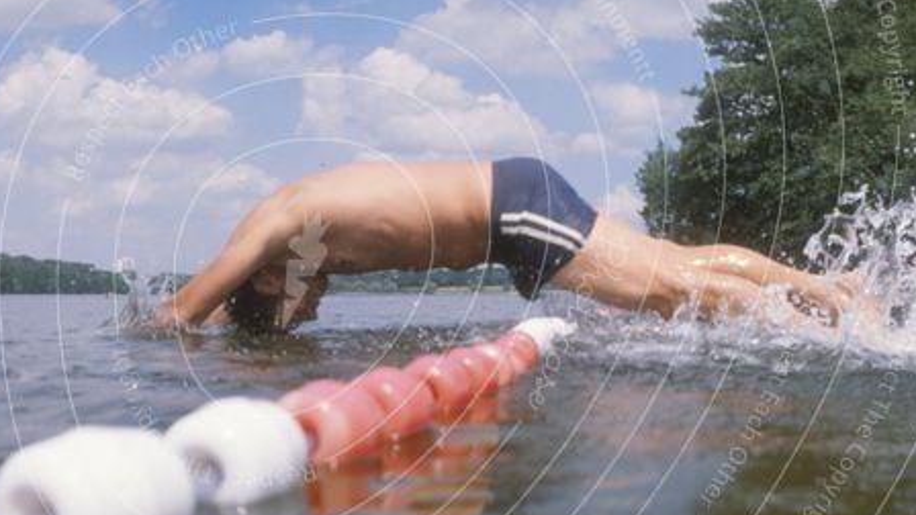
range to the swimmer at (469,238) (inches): 139
